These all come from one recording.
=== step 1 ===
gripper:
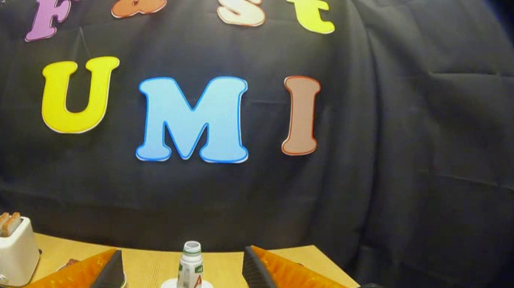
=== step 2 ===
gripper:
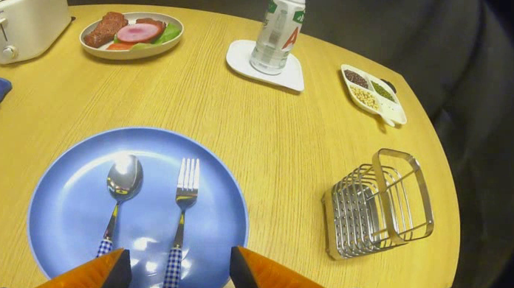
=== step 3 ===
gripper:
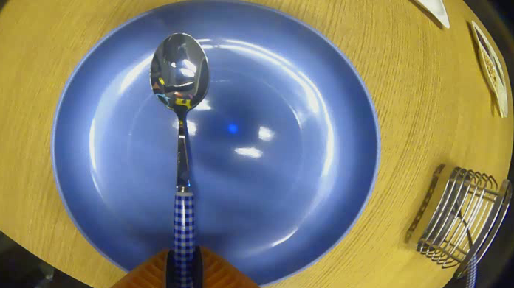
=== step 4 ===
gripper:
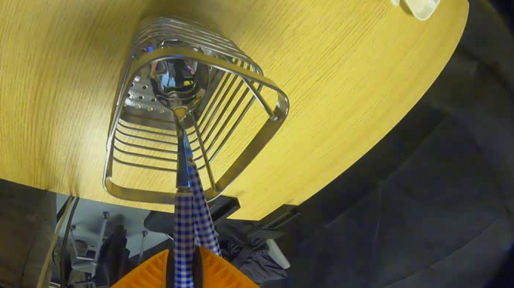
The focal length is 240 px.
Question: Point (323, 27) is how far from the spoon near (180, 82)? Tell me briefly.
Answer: Straight line: 14.5 cm.

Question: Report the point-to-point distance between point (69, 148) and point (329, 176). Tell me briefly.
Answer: Somewhere around 41.1 cm.

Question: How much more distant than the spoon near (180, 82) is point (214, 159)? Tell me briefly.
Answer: 11.3 cm, approximately.

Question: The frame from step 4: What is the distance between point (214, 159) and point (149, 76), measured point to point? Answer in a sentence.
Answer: It's about 15.2 cm.

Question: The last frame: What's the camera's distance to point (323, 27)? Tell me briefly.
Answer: Around 19.7 cm.

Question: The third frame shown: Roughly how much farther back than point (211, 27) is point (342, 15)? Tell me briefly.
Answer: Something like 2.9 cm.

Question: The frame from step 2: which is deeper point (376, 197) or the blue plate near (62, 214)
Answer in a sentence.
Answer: Point (376, 197) is the more distant one.

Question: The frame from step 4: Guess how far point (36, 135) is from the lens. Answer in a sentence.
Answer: The depth is 16.5 cm.

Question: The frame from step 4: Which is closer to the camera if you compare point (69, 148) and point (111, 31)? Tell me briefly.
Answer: Point (111, 31), I think.

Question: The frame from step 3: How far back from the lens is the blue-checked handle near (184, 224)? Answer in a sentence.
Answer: Its depth is about 12.2 cm.

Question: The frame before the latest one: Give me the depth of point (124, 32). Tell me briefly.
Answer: Looks like 10.7 cm.

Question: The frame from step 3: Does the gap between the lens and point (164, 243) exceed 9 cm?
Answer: yep

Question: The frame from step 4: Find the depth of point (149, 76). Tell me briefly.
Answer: Somewhere near 16.8 cm.

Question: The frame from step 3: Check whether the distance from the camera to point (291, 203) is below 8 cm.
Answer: nope

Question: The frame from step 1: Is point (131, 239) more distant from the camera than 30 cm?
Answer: yep

